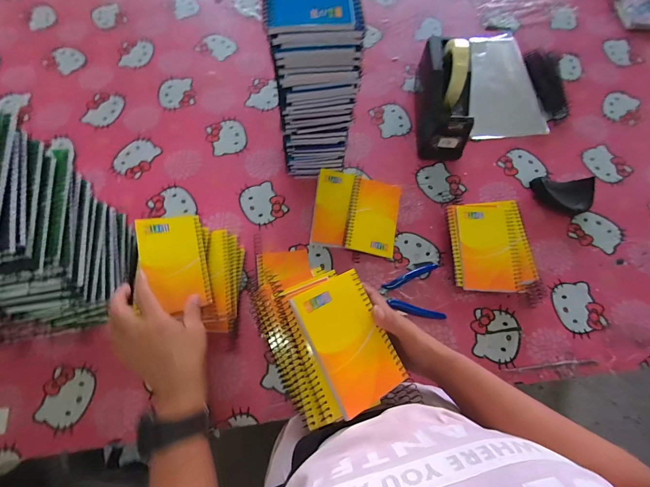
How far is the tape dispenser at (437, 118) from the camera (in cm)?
54.2
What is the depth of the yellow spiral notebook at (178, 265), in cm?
41.6
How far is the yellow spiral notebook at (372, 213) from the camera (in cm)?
51.5
